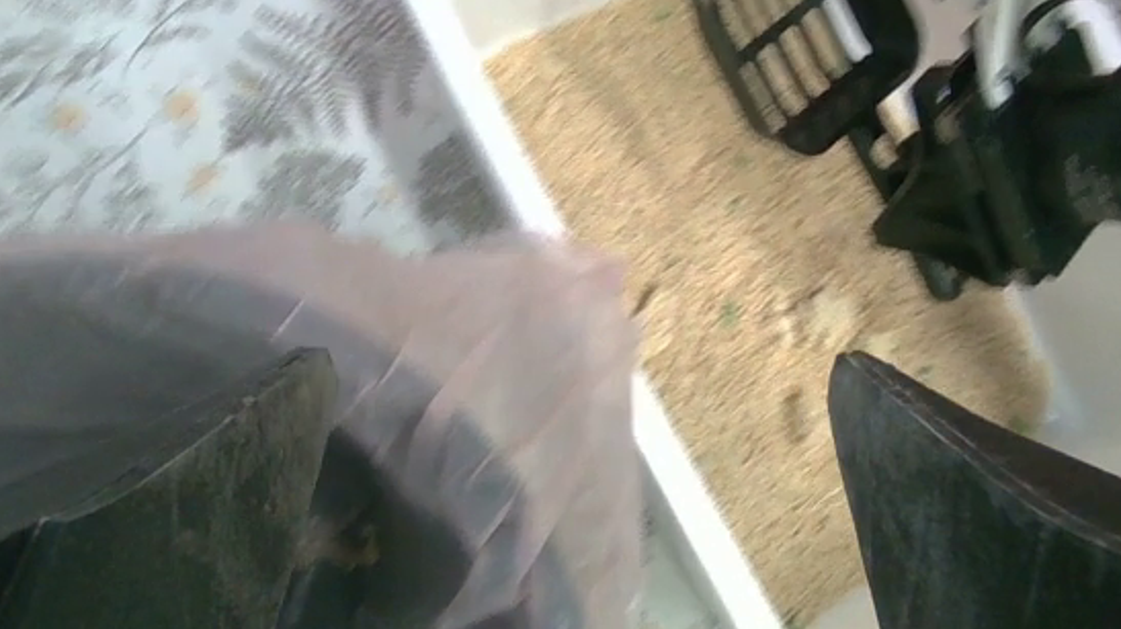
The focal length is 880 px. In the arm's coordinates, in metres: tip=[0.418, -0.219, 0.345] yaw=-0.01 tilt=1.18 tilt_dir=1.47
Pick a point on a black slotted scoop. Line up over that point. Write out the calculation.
Black slotted scoop: at (810, 33)
Spot straight below the gripper: (526, 404)
Offset right in the image ~ 0.154 m
Offset up in the image ~ 0.199 m
Image right, in the arm's axes = (cos(yaw), sin(yaw)) = (cos(-0.01), sin(-0.01)) = (1.000, -0.010)
Image up, in the arm's axes = (-sin(yaw), cos(yaw)) = (0.010, 1.000)
Move = offset right * image right + offset up * image up = 0.154 * (1.000, -0.010) + 0.199 * (0.010, 1.000) = (0.156, 0.197) m
Target = tip + move = (0.418, -0.219) + (0.156, 0.197) = (0.574, -0.022) m
Length of the move = sqrt(0.156**2 + 0.197**2) = 0.251 m
Lined up to begin with (within 0.02 m)? 0.251 >= 0.02, so no
